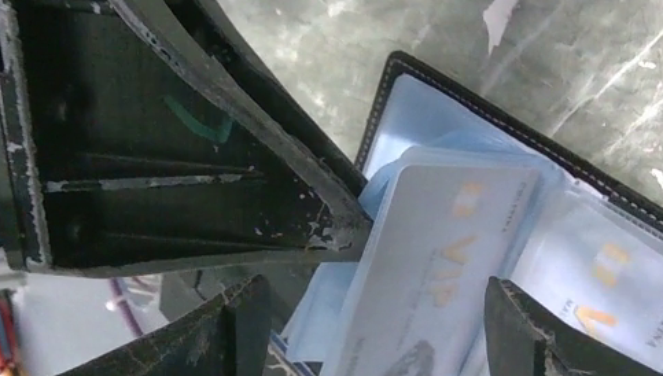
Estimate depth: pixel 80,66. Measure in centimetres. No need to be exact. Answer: approx. 14 centimetres
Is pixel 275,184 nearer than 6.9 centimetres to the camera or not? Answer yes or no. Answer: no
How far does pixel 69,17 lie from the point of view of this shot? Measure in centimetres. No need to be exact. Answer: approx. 13 centimetres
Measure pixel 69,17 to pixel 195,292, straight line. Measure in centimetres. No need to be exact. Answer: approx. 25 centimetres
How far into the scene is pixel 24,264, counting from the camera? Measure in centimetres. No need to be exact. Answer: approx. 15 centimetres
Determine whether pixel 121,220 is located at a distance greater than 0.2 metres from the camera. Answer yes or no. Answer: no
